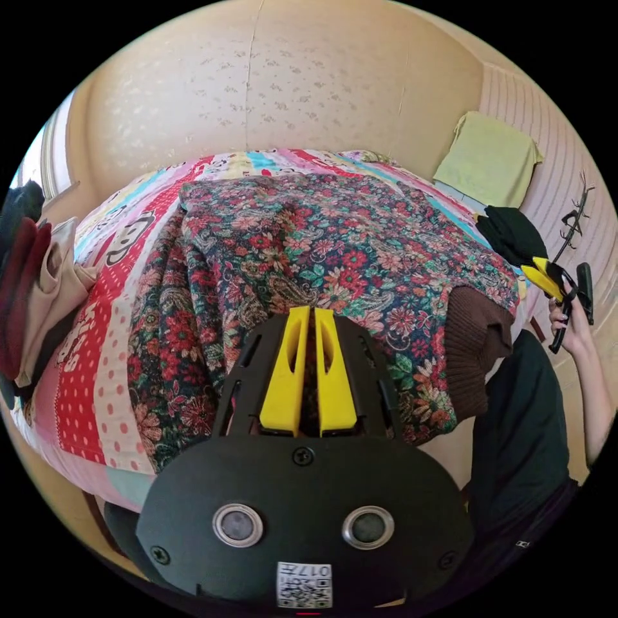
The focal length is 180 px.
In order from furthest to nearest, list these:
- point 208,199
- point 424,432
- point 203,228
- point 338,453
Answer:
point 208,199, point 203,228, point 424,432, point 338,453

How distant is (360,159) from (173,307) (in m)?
1.338

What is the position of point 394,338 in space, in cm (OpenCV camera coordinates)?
(7.6, 1.9, 15.5)

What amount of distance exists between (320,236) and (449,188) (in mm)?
1990

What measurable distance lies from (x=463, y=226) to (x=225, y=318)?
2.490ft

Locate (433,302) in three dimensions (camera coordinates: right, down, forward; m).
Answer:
(0.130, -0.015, 0.167)

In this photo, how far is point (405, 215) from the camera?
13.38 inches

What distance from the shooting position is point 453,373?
0.432 feet

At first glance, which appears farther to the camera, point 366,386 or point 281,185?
point 281,185

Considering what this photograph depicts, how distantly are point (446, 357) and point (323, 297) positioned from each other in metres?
0.137

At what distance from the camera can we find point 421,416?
121 mm

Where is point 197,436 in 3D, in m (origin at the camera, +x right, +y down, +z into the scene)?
(-0.079, 0.083, 0.096)

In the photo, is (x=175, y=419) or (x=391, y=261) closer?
(x=175, y=419)

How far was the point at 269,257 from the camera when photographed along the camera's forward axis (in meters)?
0.195

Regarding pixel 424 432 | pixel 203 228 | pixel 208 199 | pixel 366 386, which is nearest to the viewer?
pixel 366 386

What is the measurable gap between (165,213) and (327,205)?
342mm

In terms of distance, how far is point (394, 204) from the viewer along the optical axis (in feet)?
1.179

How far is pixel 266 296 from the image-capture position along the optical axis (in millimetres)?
174

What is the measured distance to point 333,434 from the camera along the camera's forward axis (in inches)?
2.42

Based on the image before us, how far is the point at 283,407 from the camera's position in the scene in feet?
0.220

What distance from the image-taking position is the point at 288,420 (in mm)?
63

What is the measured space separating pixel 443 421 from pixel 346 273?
18.0 cm

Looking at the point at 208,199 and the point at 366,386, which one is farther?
the point at 208,199
